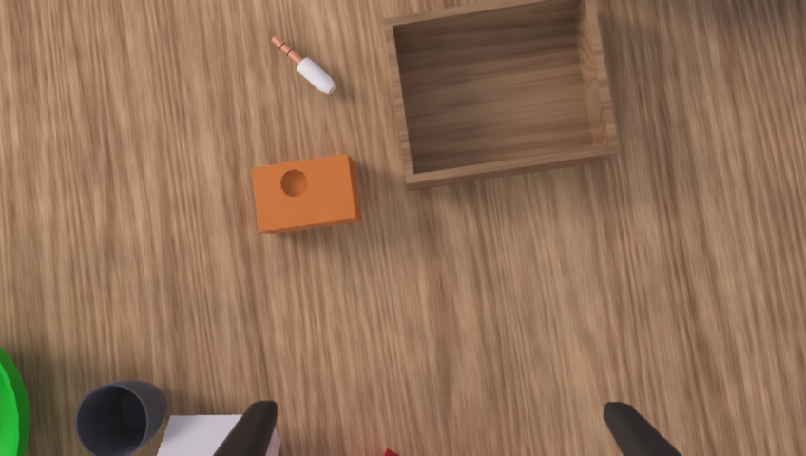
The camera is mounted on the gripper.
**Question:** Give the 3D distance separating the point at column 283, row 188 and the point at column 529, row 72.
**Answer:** approximately 19.6 cm

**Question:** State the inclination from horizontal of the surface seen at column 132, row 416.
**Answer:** approximately 0°

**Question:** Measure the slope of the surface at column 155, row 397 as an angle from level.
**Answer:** approximately 81°

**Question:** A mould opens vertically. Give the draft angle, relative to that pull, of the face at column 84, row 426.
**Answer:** approximately 2°

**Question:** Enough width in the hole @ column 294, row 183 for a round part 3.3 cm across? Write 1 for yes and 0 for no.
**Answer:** 0

